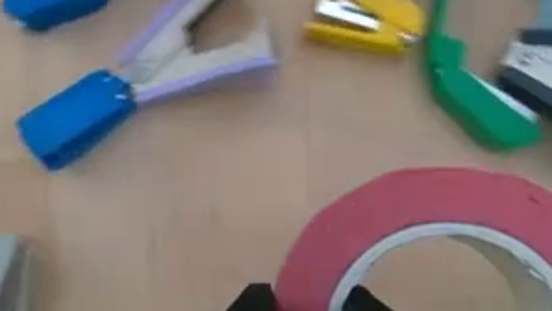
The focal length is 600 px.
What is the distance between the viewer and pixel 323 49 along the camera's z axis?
0.225 meters

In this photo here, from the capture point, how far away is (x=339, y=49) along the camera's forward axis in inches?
8.86

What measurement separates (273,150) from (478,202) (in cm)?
12.1

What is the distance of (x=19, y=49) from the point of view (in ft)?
0.742

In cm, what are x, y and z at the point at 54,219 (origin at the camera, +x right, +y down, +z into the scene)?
(-8.3, 2.4, 22.0)

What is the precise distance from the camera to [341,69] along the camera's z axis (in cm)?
22.4

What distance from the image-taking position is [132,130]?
0.731 ft

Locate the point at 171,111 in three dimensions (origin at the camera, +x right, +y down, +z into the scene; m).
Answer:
(-0.039, -0.016, 0.223)

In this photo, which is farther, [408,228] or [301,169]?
[301,169]

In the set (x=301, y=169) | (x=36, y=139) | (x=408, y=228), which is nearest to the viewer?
(x=408, y=228)

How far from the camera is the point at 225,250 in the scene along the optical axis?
0.716 ft

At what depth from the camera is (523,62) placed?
0.697 feet

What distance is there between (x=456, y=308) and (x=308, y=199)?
0.219 ft

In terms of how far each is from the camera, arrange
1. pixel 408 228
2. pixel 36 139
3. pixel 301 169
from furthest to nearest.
pixel 301 169 > pixel 36 139 > pixel 408 228

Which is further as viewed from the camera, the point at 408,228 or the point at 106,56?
the point at 106,56

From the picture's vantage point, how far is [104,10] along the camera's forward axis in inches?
8.95

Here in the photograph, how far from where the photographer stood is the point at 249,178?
8.68 inches

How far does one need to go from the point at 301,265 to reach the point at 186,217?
0.401ft

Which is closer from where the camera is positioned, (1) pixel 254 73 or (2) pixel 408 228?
(2) pixel 408 228

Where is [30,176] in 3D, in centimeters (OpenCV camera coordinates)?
(-9.2, 0.8, 22.1)

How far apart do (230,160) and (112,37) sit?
0.064 metres

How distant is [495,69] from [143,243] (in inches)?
5.63

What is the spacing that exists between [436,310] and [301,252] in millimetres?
130
